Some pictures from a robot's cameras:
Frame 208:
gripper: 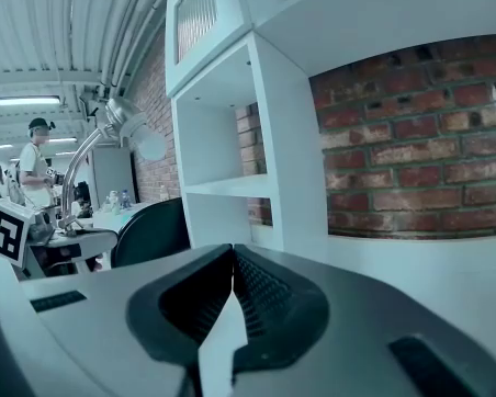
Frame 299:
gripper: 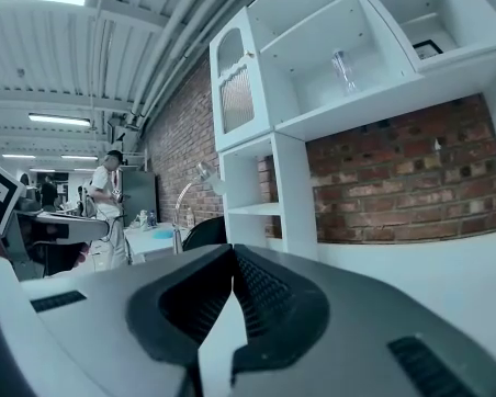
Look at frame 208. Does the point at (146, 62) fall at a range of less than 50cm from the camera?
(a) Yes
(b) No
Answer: b
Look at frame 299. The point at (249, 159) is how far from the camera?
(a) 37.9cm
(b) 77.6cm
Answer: b
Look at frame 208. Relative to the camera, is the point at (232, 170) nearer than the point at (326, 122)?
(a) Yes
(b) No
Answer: b
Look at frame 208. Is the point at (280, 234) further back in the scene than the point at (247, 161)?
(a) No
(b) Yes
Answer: a
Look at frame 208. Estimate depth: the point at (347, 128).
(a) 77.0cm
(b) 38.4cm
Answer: b
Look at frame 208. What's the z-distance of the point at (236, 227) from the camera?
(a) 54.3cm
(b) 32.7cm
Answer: a
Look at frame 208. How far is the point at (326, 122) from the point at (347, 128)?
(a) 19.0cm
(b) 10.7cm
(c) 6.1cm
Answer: c
